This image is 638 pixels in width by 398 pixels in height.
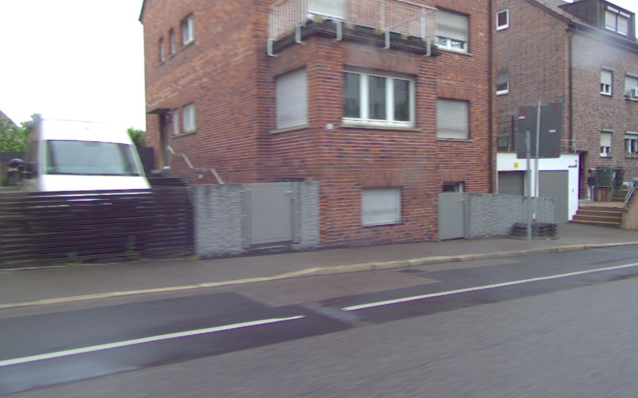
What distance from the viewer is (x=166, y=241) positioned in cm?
823

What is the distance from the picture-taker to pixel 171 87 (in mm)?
16177

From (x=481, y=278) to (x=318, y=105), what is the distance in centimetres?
476

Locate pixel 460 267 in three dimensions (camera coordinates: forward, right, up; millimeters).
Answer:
(9176, 2660, -1251)

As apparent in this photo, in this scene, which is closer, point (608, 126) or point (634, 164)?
point (608, 126)

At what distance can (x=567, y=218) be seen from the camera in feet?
66.9

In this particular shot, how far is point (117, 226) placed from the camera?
7.72 meters

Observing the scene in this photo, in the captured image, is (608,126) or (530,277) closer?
(530,277)

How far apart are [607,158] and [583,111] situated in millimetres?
3311

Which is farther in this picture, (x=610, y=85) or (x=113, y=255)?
(x=610, y=85)

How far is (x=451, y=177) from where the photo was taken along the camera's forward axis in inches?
640

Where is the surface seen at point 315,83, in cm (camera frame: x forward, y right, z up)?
(1014, -8, 243)

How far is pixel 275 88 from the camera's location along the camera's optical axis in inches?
460

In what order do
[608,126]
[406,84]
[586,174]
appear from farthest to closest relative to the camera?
[608,126] → [586,174] → [406,84]

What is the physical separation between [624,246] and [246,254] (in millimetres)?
10471

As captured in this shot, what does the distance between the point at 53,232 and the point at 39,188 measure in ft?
3.18

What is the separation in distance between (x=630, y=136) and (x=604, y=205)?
8873mm

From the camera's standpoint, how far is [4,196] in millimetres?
6675

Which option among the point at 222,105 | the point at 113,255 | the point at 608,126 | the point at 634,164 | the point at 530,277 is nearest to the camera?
the point at 113,255

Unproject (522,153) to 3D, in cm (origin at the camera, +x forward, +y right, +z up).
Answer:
(1522, 632, 139)

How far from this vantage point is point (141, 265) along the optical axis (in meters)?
7.63

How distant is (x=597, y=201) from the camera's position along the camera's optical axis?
68.1 ft

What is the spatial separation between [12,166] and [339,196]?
521 inches
